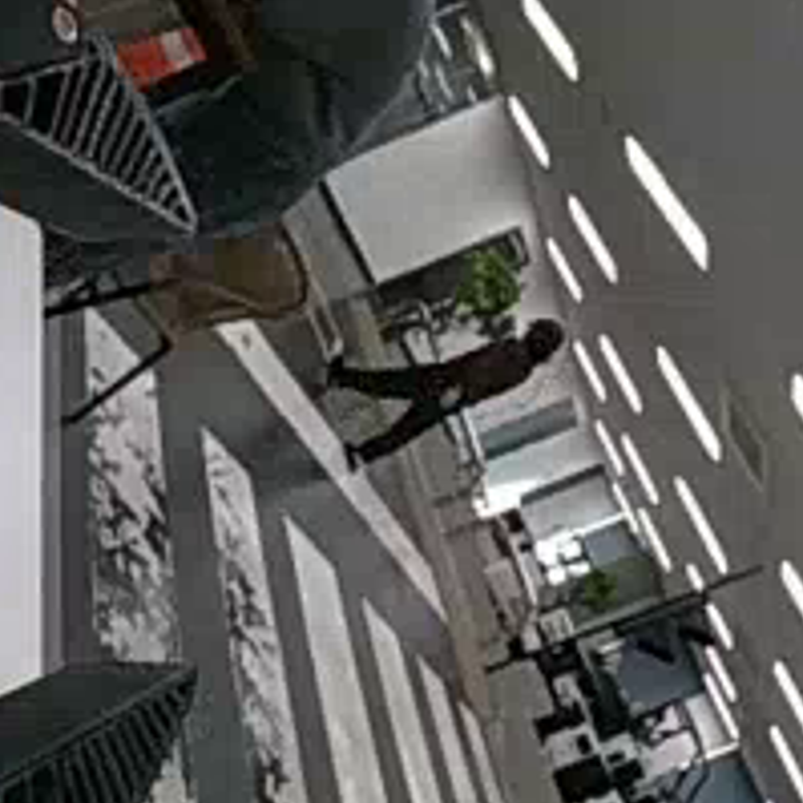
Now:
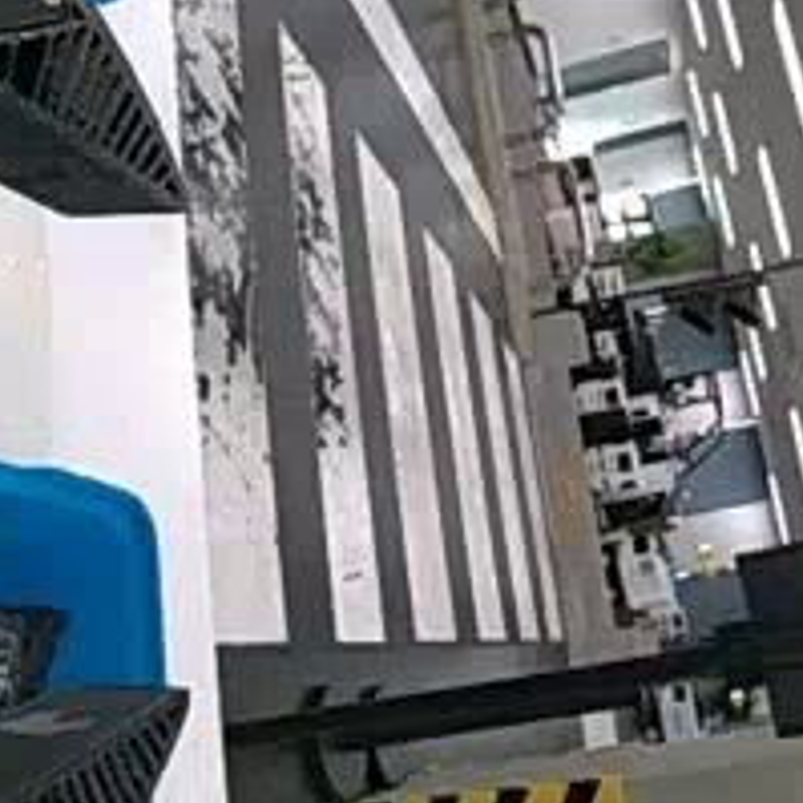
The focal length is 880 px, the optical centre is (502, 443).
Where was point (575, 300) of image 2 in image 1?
[526, 649]
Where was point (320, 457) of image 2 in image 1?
out of view
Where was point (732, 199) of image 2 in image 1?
[660, 527]
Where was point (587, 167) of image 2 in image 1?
[517, 519]
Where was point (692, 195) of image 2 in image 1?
[621, 529]
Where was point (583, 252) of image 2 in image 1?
[526, 600]
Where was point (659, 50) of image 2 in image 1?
[565, 408]
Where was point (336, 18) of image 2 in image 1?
[262, 419]
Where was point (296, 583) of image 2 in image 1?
out of view
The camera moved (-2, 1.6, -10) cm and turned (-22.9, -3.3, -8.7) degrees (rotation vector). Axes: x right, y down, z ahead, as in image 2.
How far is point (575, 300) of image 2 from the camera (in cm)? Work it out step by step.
Same point in image 1: (526, 649)
Lens distortion: small
Corrected for the turn = (526, 649) rotated by (22.9, 3.3, 8.7) degrees = (572, 299)
Shift in x = 572 - 575 = -3 px, too small to triangulate
Depth: about 756.1 cm
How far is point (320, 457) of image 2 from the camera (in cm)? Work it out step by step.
Same point in image 1: out of view, so can't triangulate
Depth: about 277.8 cm
